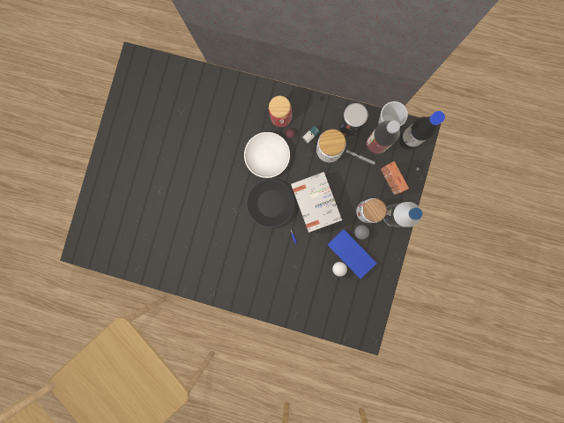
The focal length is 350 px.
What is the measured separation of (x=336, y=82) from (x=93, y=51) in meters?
1.34

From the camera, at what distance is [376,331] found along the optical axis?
42.00 inches

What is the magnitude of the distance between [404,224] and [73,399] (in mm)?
1445

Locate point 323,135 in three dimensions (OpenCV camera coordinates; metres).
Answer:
(0.117, -0.214, 0.988)

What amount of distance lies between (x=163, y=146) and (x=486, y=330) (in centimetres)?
175.7

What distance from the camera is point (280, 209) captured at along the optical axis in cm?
109.1

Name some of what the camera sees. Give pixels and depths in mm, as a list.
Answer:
- can (352,119): 971 mm
- box (352,254): 1058 mm
- bottle (403,214): 908 mm
- jar (280,111): 1001 mm

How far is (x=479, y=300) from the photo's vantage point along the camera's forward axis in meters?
1.79

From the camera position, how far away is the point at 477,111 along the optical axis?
1.82 m

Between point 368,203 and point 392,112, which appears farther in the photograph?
point 392,112

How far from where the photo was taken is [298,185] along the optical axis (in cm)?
103.0

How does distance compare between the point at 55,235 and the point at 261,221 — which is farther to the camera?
the point at 55,235

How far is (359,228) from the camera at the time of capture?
104.3 cm

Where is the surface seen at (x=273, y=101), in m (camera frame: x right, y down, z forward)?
(-0.024, -0.312, 1.003)

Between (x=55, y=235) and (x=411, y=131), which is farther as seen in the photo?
(x=55, y=235)

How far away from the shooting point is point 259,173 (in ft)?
3.56

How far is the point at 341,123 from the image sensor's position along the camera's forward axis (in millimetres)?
1038

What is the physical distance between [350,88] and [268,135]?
0.83 m
